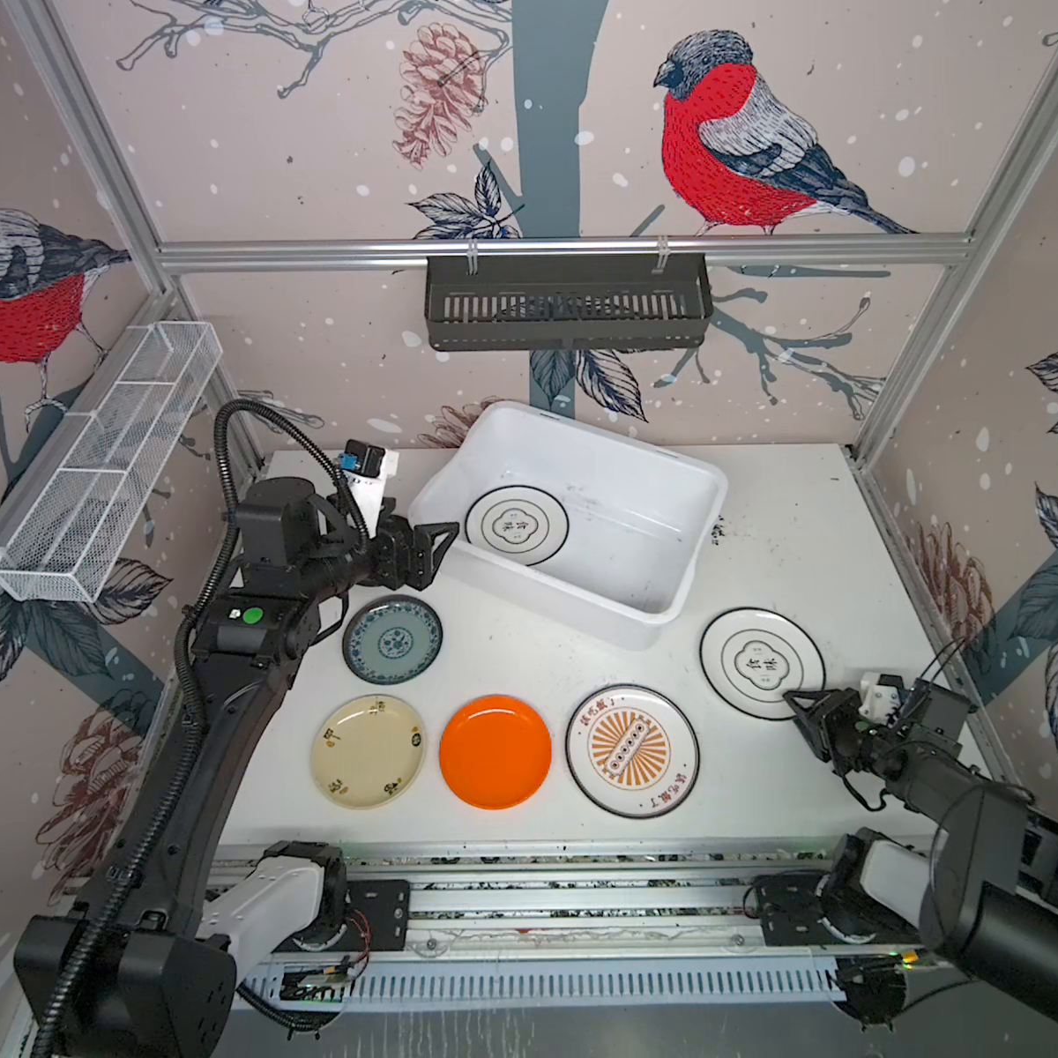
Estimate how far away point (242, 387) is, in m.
1.157
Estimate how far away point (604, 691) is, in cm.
91.1
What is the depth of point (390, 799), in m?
0.829
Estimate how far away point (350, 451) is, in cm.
62.5
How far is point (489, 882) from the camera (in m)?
0.784
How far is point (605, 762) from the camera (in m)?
0.860
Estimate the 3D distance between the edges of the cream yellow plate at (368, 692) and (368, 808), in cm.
15.2
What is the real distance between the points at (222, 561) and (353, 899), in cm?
46.6
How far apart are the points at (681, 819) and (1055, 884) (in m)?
0.416
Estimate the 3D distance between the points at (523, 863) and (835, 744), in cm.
41.9
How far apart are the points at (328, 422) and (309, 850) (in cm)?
78.3
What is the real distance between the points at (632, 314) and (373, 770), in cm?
80.4
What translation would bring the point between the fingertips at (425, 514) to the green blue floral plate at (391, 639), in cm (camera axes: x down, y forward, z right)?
19.4, 24.6, -9.0
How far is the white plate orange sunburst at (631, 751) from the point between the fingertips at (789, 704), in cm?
23.7
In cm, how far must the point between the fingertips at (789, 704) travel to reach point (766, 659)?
7.4
